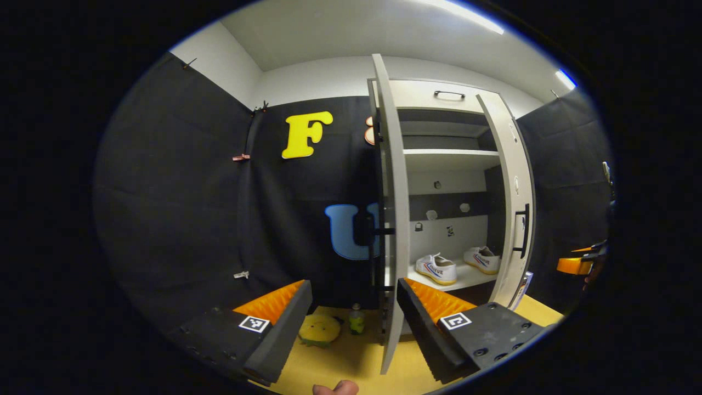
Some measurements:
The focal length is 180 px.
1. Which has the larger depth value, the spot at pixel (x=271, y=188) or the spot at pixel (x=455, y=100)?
Probably the spot at pixel (x=271, y=188).
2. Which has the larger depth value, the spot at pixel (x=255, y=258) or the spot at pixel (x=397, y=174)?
Probably the spot at pixel (x=255, y=258).
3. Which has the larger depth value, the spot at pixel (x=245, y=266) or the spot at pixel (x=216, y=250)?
Probably the spot at pixel (x=245, y=266).
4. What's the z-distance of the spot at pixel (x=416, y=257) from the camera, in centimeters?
68.1 centimetres, roughly.
